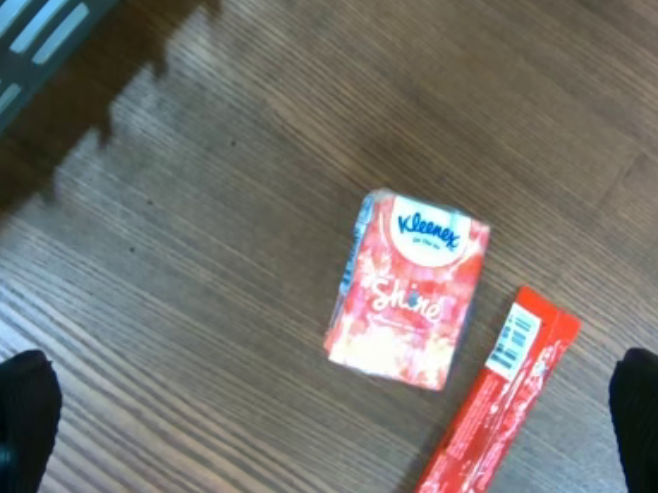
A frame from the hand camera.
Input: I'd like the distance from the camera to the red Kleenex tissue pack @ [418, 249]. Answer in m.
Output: About 0.235 metres.
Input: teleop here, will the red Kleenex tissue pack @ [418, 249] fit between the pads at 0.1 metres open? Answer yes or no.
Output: Yes.
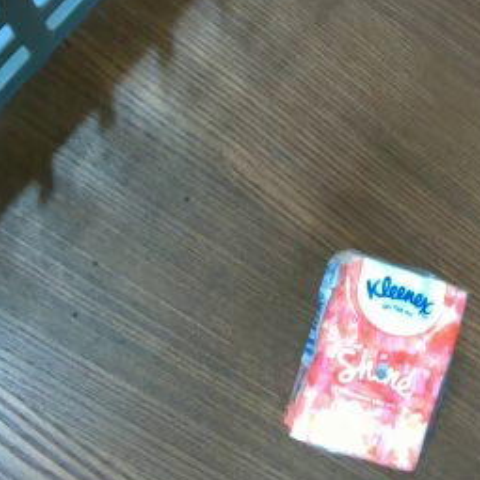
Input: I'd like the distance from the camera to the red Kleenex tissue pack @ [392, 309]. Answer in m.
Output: About 0.236 metres.
